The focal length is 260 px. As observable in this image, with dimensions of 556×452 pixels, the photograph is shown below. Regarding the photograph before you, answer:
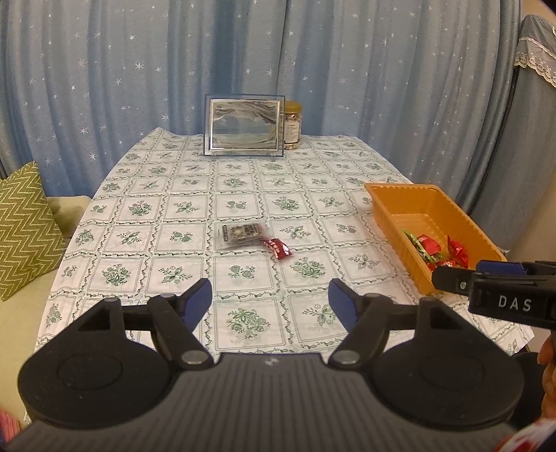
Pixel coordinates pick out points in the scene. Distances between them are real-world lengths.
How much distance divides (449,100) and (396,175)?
760 millimetres

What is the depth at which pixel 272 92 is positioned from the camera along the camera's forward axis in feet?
2.644

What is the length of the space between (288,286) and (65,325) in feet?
1.098

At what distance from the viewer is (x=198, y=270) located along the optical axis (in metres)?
0.373

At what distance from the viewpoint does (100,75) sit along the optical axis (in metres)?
0.660

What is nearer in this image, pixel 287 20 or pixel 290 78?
pixel 287 20

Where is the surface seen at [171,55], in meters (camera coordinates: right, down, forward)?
(-0.331, -0.548, 0.691)

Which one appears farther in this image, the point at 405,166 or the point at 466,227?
the point at 405,166

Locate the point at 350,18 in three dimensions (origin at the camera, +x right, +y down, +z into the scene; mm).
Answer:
(279, -711, 677)

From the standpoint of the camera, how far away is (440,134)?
1.083 m

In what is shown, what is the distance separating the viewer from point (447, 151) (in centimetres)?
113.4

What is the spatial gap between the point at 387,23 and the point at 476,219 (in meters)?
1.128

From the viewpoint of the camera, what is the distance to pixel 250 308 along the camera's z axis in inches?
12.92

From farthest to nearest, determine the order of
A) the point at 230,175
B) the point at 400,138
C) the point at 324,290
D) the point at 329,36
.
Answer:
1. the point at 400,138
2. the point at 329,36
3. the point at 230,175
4. the point at 324,290

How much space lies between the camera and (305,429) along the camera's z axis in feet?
0.124

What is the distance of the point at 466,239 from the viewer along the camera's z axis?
1.359 ft

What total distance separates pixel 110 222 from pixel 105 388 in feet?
1.592

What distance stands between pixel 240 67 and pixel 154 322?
34.05 inches

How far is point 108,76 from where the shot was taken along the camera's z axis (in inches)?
26.41

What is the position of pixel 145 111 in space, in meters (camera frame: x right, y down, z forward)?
(-0.444, -0.386, 0.784)

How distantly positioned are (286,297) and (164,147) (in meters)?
0.620

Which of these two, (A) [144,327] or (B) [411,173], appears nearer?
(A) [144,327]

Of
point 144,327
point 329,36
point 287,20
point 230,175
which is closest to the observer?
point 144,327
